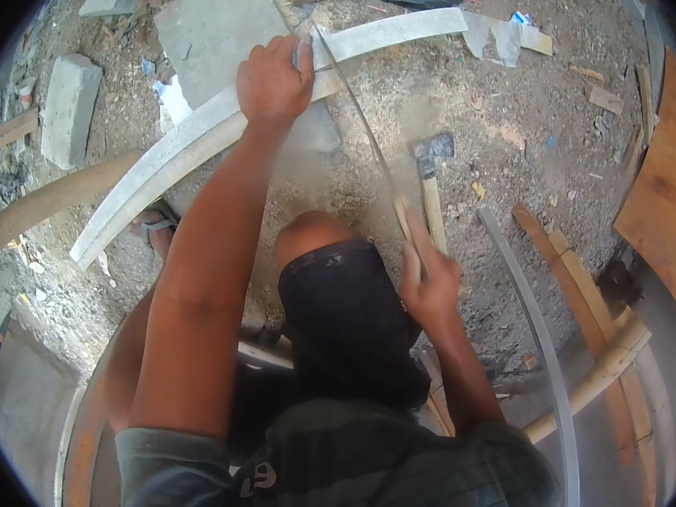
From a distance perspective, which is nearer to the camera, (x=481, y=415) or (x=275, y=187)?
(x=481, y=415)

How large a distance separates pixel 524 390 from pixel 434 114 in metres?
1.564

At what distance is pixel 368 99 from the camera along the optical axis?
425 mm

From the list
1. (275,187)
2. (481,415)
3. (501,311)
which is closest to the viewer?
(481,415)

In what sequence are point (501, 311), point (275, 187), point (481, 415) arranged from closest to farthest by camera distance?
point (481, 415)
point (275, 187)
point (501, 311)

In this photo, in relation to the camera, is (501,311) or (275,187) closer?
(275,187)

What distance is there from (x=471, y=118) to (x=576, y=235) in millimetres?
635

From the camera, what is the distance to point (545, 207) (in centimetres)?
58.5

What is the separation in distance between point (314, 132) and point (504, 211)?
1.710 ft

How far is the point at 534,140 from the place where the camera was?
19.08 inches

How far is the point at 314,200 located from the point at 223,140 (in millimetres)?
245

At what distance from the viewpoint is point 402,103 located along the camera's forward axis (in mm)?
431

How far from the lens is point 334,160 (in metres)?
0.492

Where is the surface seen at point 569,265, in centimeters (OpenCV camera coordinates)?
(49.3, 2.3, 39.0)

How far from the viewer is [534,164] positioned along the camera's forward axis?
519 millimetres

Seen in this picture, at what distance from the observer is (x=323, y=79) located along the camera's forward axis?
11.49 inches

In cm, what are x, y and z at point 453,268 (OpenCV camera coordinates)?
(13.6, 1.7, 28.6)

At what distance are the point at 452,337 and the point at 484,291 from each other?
0.523m

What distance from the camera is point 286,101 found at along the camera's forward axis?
275 millimetres

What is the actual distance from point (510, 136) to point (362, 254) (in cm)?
48.9

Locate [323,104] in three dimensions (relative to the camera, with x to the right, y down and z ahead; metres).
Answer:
(-0.026, -0.239, 0.370)

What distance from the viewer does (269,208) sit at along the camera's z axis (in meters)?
0.558
